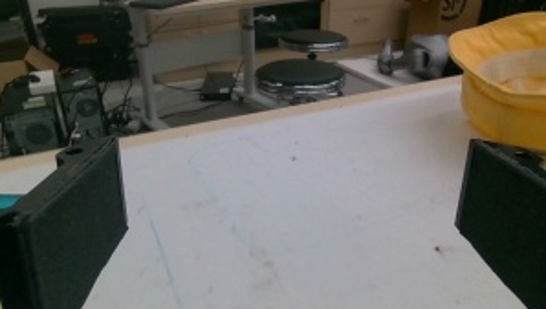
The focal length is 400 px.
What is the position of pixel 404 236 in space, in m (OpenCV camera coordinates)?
(0.092, 0.058, 0.289)

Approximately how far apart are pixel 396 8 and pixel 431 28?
326mm

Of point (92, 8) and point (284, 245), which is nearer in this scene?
point (284, 245)

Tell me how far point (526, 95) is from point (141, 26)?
5.352ft

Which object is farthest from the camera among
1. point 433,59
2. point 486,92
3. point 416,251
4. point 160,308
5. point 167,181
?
point 433,59

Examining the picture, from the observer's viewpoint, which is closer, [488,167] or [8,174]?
[488,167]

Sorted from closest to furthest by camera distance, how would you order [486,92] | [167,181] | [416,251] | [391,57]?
[416,251], [167,181], [486,92], [391,57]

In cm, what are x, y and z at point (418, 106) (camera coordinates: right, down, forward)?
(18.1, -6.0, 50.4)

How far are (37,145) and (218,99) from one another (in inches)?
44.44

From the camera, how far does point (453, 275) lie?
25.7 centimetres

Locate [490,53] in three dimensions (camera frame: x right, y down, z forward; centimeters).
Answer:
(24.5, -11.5, 45.8)

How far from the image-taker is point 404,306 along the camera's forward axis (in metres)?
0.234

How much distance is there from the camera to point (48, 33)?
2320mm

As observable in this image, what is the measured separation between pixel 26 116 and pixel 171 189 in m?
1.229

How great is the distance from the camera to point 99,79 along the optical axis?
2.566m

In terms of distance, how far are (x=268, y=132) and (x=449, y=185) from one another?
0.616 feet

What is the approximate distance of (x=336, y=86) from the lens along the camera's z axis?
1336mm

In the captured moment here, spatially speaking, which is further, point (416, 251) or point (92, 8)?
point (92, 8)

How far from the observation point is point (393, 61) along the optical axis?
2575 millimetres

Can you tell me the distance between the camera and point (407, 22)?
3114mm

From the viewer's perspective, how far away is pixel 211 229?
11.50 inches

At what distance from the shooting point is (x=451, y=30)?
293.4 cm

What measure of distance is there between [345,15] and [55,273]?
3112mm
